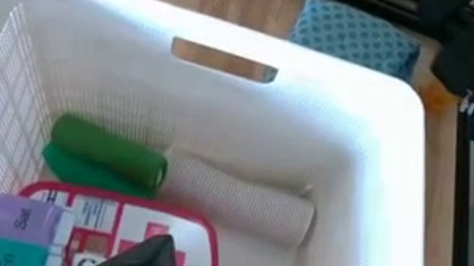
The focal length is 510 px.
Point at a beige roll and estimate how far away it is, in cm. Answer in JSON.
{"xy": [242, 197], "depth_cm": 49.7}
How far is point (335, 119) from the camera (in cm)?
43.1
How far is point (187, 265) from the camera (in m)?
0.414
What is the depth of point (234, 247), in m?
0.509
